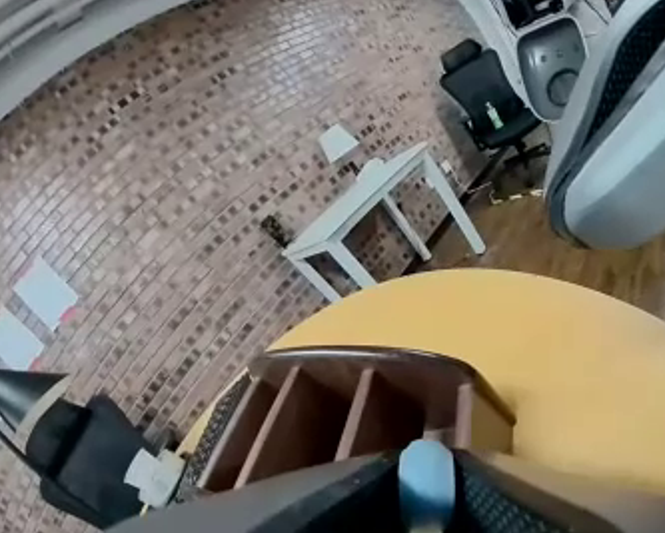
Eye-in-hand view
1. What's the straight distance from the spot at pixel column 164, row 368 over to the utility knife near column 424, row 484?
173.7 centimeters.
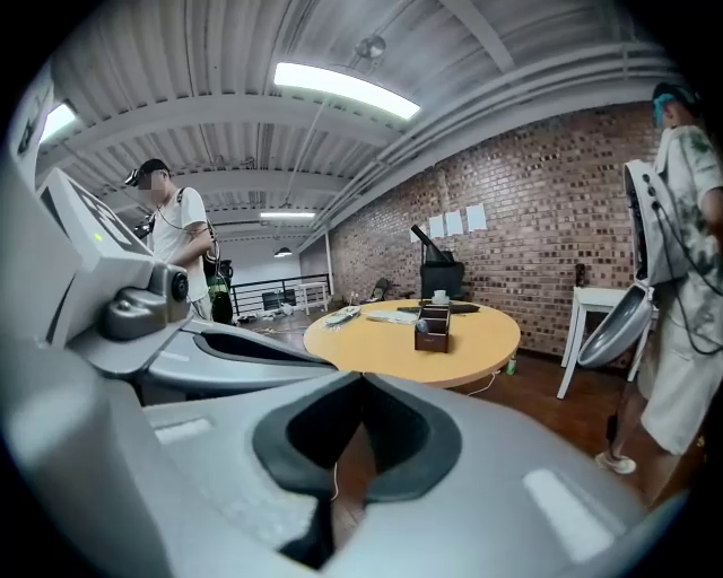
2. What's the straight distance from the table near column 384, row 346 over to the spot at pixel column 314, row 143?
293.9 centimeters.
